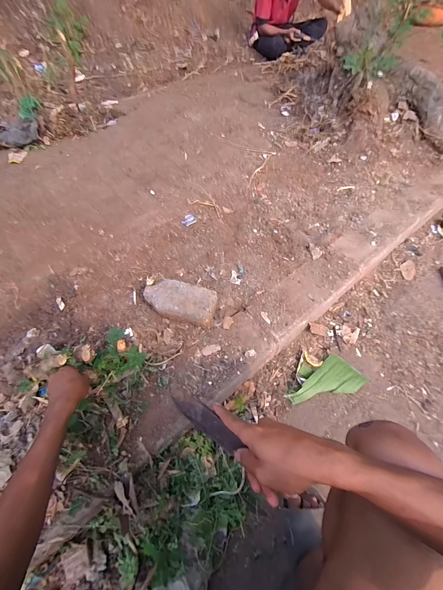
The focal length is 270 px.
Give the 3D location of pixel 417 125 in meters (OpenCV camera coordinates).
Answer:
(0.981, -0.848, 1.347)

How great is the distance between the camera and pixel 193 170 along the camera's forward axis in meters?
1.222

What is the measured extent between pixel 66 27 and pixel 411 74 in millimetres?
2280

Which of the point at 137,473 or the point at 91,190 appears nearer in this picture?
the point at 137,473

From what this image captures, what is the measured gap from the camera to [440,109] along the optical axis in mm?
1304

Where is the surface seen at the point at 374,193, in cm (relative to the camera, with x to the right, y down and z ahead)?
(65.3, -43.4, 114.9)

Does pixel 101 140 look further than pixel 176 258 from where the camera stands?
Yes

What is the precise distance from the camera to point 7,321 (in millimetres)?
802

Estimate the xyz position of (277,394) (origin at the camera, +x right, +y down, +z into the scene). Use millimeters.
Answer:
(163, 288, 779)

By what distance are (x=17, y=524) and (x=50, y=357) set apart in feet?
0.939

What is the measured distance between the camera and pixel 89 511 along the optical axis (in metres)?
0.563

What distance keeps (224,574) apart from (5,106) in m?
2.245

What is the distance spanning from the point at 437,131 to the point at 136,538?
1948 millimetres

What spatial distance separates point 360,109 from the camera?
129.4 cm

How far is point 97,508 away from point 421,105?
2.036 meters

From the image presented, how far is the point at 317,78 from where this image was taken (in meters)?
1.677

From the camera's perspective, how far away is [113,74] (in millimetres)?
1880

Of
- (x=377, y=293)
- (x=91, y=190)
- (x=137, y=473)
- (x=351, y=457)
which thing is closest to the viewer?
(x=351, y=457)

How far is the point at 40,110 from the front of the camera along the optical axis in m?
1.333

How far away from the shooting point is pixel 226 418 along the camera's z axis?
36.1 centimetres

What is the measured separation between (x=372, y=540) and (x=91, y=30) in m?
3.009

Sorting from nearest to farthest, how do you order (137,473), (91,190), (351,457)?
(351,457) < (137,473) < (91,190)

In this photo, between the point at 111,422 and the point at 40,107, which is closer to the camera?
the point at 111,422
